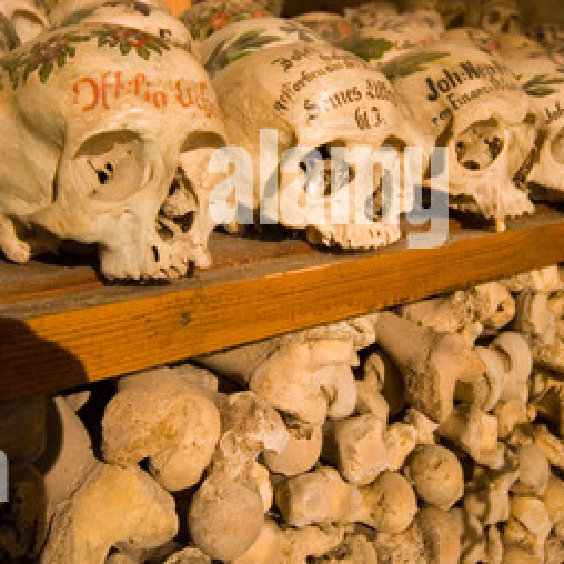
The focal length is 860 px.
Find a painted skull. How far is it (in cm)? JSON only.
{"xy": [316, 138], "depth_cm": 55.8}
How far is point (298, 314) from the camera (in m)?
0.523
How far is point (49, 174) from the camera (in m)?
0.479
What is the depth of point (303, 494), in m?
0.555
